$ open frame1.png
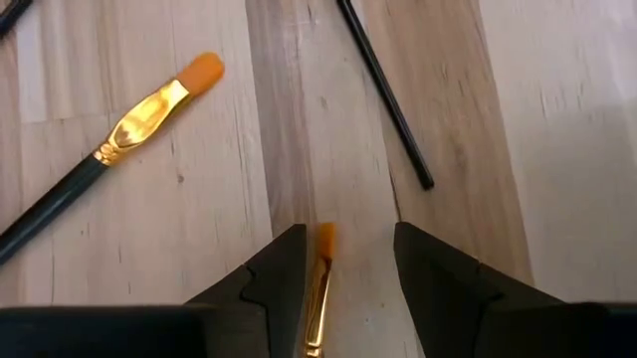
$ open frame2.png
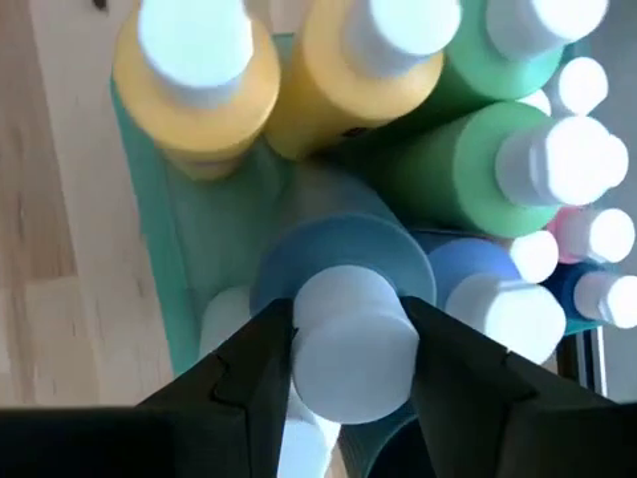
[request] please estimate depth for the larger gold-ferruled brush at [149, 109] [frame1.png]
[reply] I'd estimate 11.5 centimetres.
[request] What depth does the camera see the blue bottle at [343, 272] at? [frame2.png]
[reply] About 10.0 centimetres from the camera.
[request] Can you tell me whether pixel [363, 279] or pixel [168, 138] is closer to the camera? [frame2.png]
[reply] Pixel [363, 279].
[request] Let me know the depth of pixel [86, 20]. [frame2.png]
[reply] Depth: 24.5 centimetres.
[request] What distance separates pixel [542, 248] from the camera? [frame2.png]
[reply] That's 20.6 centimetres.
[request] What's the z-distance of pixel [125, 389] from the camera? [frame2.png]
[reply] It's roughly 26.0 centimetres from the lens.
